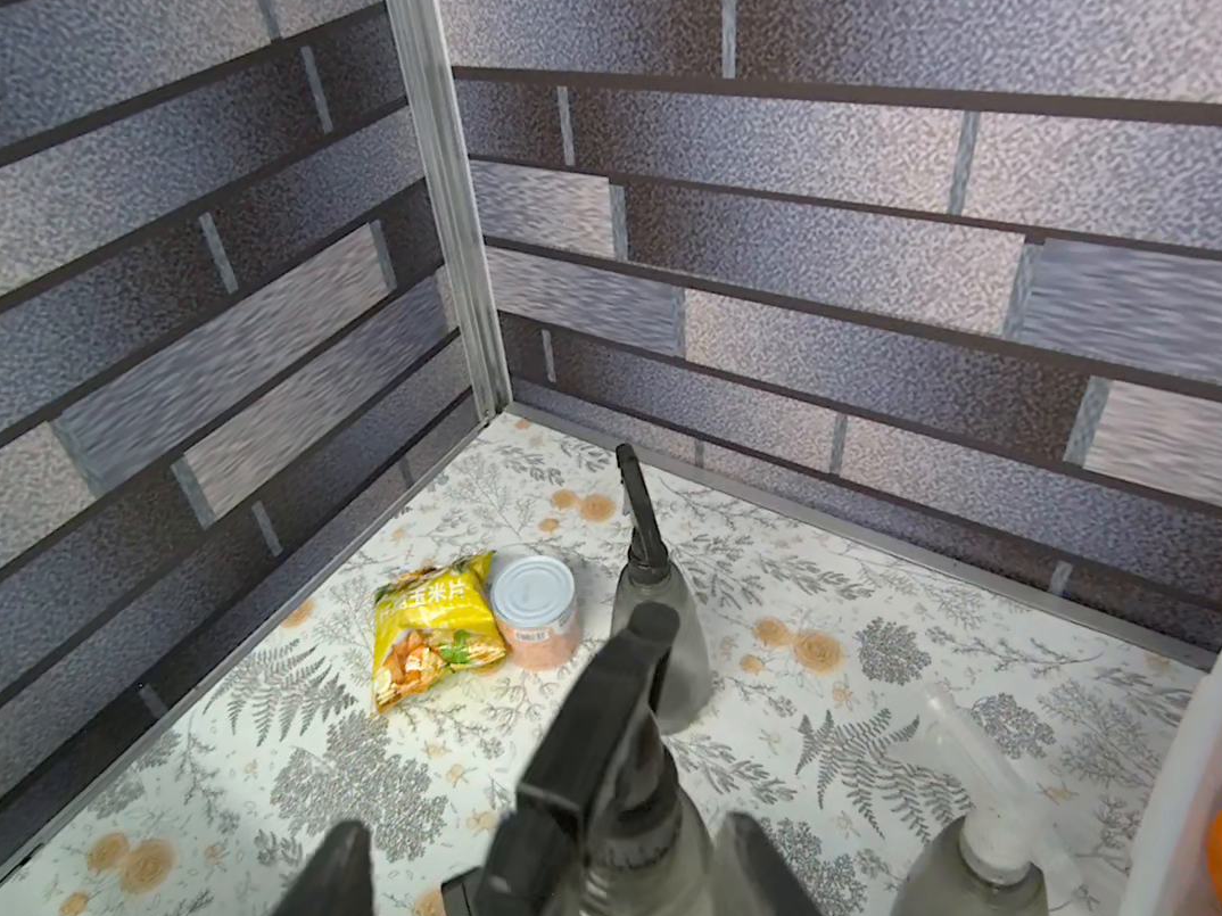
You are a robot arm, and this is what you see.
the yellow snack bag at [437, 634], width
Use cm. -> 10.8 centimeters
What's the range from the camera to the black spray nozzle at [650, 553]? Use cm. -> 54.4 centimeters
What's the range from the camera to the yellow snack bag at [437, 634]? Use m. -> 0.679 meters
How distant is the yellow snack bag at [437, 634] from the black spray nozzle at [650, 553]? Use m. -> 0.233 meters
